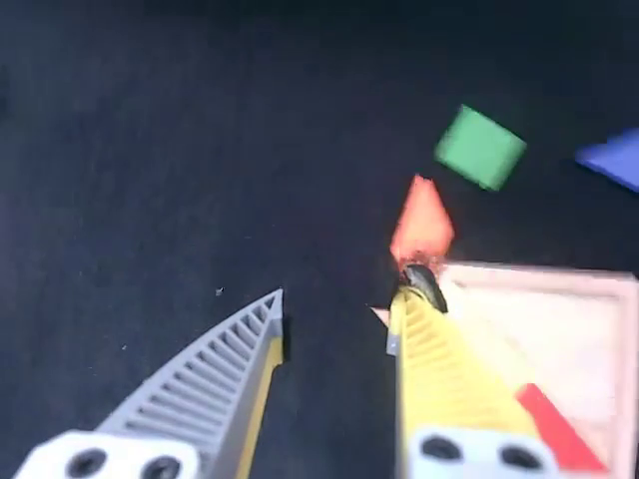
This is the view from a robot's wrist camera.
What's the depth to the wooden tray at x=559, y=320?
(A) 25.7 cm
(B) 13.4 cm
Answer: A
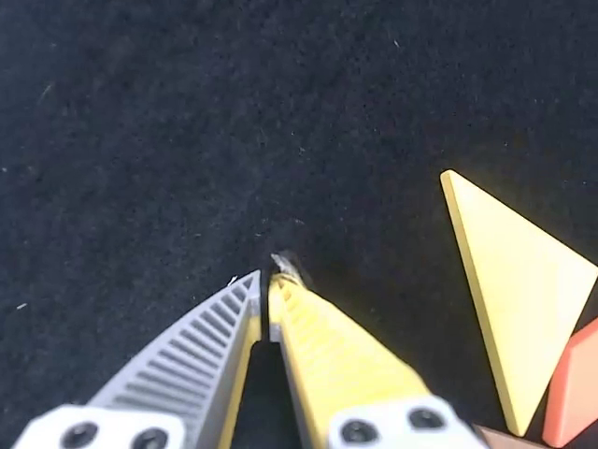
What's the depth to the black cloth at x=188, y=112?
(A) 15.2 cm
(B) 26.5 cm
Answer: A
